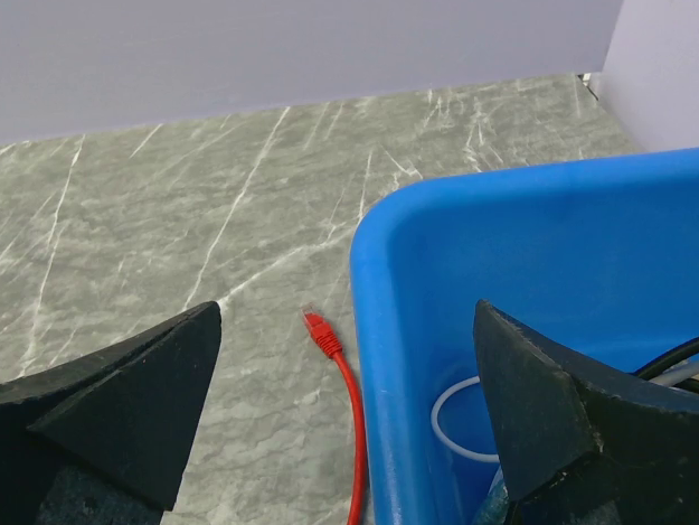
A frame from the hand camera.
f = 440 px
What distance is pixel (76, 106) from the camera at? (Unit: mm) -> 497
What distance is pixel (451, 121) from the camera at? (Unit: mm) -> 448
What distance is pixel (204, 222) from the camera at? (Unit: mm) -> 392
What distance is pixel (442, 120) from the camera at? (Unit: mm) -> 451
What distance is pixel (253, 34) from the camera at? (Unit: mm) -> 446
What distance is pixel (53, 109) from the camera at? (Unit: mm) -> 498
